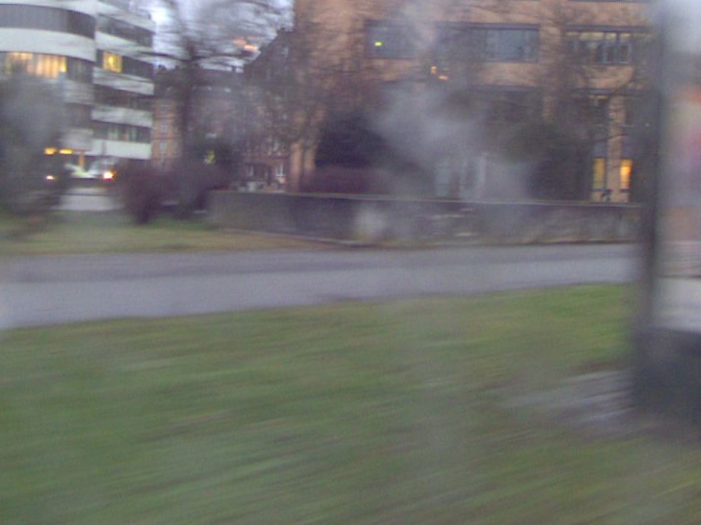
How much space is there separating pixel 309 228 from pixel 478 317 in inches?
359

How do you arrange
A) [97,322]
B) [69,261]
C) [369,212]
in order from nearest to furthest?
[97,322] < [69,261] < [369,212]

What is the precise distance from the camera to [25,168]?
705 inches

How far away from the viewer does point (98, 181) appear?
23.5 metres

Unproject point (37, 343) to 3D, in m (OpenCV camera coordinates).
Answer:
(-2.12, 0.53, 6.43)

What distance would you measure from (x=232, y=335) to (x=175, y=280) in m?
3.49

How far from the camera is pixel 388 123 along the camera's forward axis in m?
27.4

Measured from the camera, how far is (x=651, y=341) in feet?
20.9

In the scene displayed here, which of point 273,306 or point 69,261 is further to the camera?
point 69,261

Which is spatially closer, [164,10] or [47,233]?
[47,233]

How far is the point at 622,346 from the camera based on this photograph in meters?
7.54

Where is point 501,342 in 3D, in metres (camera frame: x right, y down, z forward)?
(1.19, 0.61, 7.94)

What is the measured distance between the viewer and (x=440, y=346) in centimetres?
753

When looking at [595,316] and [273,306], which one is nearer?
[273,306]

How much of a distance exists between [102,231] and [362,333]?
32.0ft

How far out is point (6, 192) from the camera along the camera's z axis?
59.1 feet

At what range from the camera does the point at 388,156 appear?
26889 mm

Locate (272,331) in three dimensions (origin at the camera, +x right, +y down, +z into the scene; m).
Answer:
(-0.62, 0.52, 7.63)

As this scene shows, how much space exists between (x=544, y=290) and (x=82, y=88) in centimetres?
1481

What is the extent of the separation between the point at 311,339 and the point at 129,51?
1199 cm

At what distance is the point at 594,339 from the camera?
8.47 meters

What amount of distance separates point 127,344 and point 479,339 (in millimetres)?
2863

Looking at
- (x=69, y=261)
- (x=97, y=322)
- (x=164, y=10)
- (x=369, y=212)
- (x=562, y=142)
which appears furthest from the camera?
(x=562, y=142)
